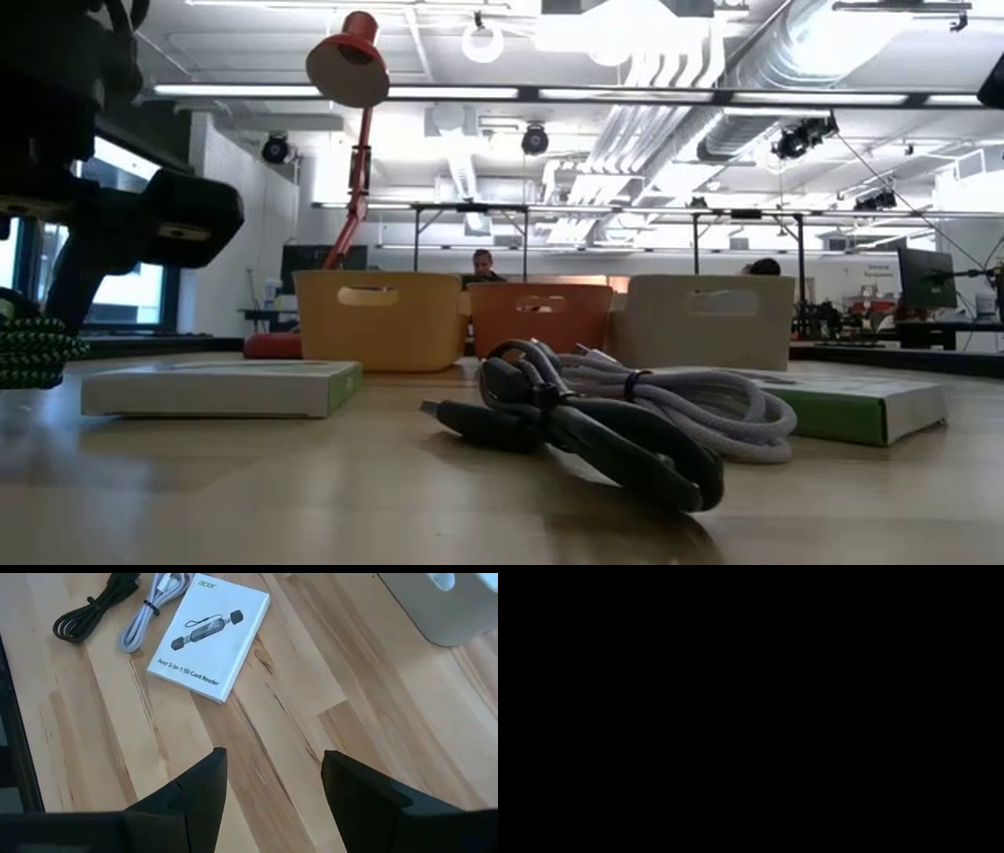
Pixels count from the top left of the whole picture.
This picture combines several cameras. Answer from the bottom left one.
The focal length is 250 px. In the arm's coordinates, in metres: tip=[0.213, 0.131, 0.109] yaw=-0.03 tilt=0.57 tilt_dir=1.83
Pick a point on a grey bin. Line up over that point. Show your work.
Grey bin: at (459, 605)
Where the gripper would land: (289, 759)
Offset right in the picture ≈ 0.129 m
Offset up in the picture ≈ 0.111 m
Picture right, in the arm's axes = (cos(yaw), sin(yaw)) = (cos(-0.03), sin(-0.03)) = (1.000, -0.030)
Picture up, in the arm's axes = (-sin(yaw), cos(yaw)) = (0.030, 1.000)
Move = offset right × picture right + offset up × picture up = 0.129 × (1.000, -0.030) + 0.111 × (0.030, 1.000) = (0.132, 0.107) m
Goal = tip + move = (0.213, 0.131) + (0.132, 0.107) = (0.345, 0.238) m
Length of the move = √(0.132² + 0.107²) = 0.170 m
Lined up already (within 0.02 m)? 0.170 ≥ 0.02, so no
